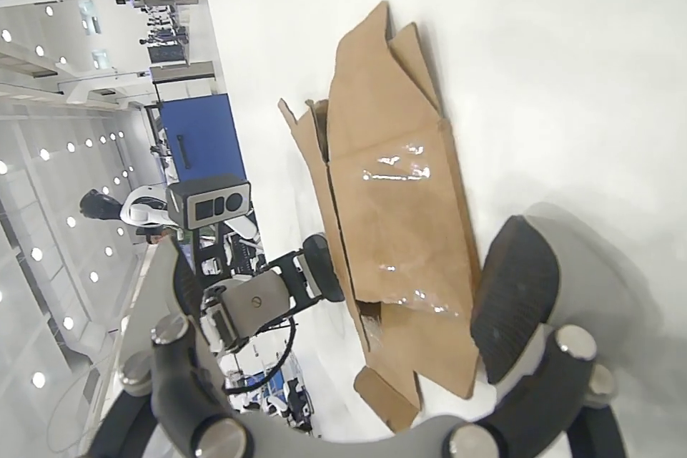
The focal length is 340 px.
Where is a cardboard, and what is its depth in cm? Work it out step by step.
Location: (376, 146)
Opposite edges: (343, 38), (435, 381)
Size in pixels = sqrt((435 - 343)^2 + (381 - 38)^2) = 355 px
Physical size: about 18.7 cm
Distance from the camera = focal length * physical size / size in pixels = 340 * 18.7 / 355 = 17.9 cm
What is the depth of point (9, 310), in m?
4.352
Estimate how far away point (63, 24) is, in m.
5.240
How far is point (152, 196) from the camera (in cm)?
234.6
